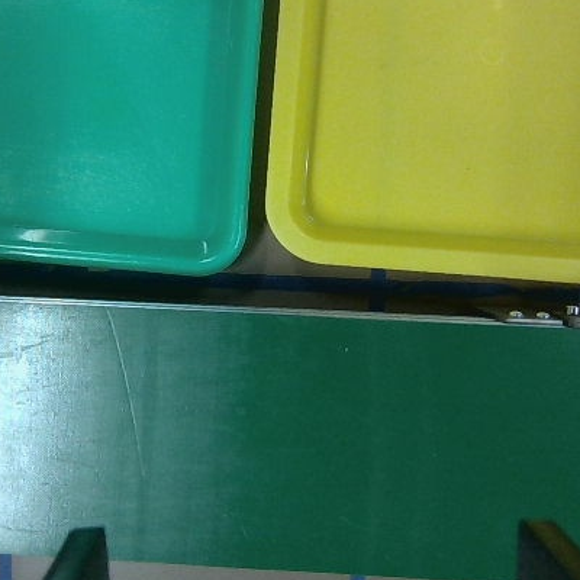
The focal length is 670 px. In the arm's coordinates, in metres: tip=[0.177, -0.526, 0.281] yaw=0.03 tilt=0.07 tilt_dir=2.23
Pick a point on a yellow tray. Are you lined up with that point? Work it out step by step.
Yellow tray: at (492, 113)
Where the gripper would land: (297, 378)
Error right in the image ≈ 0.124 m
Error up in the image ≈ 0.154 m
Image right, in the arm's axes = (cos(yaw), sin(yaw)) = (cos(0.03), sin(0.03)) = (1.000, 0.030)
Image up, in the arm's axes = (-sin(yaw), cos(yaw)) = (-0.030, 1.000)
Move = error right · image right + error up · image up = 0.124 · (1.000, 0.030) + 0.154 · (-0.030, 1.000) = (0.119, 0.158) m
New position = tip + move = (0.177, -0.526) + (0.119, 0.158) = (0.296, -0.368) m
Length of the move = √(0.119² + 0.158²) = 0.198 m
Lined up (within 0.02 m)? 0.198 ≥ 0.02, so no
